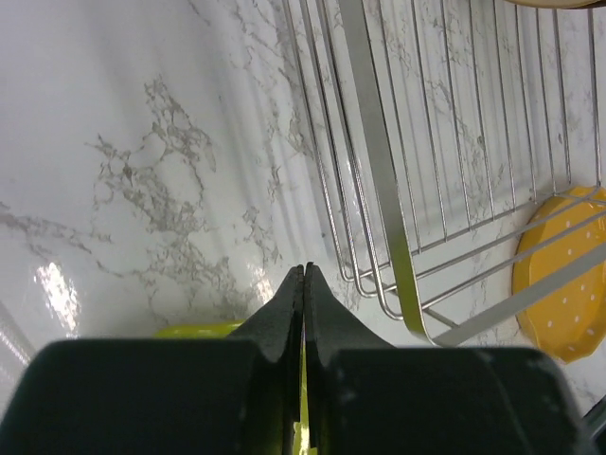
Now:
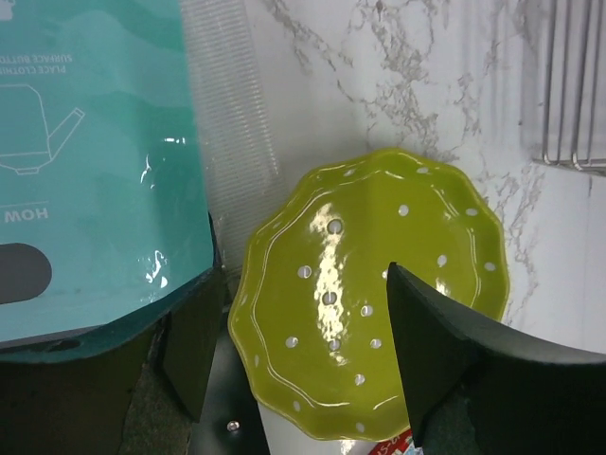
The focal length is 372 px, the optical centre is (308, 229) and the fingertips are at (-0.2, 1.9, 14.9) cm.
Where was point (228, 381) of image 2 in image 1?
out of view
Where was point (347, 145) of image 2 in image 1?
[132, 323]
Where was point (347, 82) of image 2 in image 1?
[110, 260]
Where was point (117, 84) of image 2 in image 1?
out of view
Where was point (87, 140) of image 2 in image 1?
out of view
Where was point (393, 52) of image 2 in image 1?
[158, 213]
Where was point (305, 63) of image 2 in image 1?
[48, 257]
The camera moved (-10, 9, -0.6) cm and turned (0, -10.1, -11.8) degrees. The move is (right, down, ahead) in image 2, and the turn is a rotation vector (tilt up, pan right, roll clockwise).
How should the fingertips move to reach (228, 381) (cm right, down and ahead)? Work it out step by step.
Same point in image 1: out of view, so can't triangulate
Estimated depth ~ 23.0 cm
Right of the camera = (x - centre x) * depth / focal length = (228 - 308) * 23.0 / 372 = -4.9 cm
Down from the camera = (y - centre y) * depth / focal length = (381 - 229) * 23.0 / 372 = 9.4 cm
From the fingertips = (right, down, depth) - fingertips = (-4.9, 9.4, 23.0) - (-0.2, 1.9, 14.9) = (-4.7, 7.5, 8.1) cm
Between the fingers? no
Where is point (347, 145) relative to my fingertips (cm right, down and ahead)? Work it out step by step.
Same point in image 1: (132, 323)
Lens distortion: small
With the camera's turn undone = (132, 323) rotated by (0, 10.1, 11.8) degrees = (192, 288)
Parallax in x = 192 - 347 = -155 px
Pixels from centre = 192 - 308 = -116 px
Depth = (focal length * move right - pixels from centre * move ahead) / parallax = (372 * (-10) - (-116) * (-0.6)) / (-155) = (-3720 - 69.6) / (-155) = -3789.6 / (-155) = 24.4 cm
Right of the camera = (x - centre x) * depth / focal length = (347 - 308) * 24.4 / 372 = 2.6 cm
Down from the camera = (y - centre y) * depth / focal length = (145 - 229) * 24.4 / 372 = -5.5 cm
From the fingertips = (right, down, depth) - fingertips = (2.6, -5.5, 24.4) - (-0.2, 1.9, 14.9) = (2.8, -7.4, 9.5) cm
Between the fingers? no
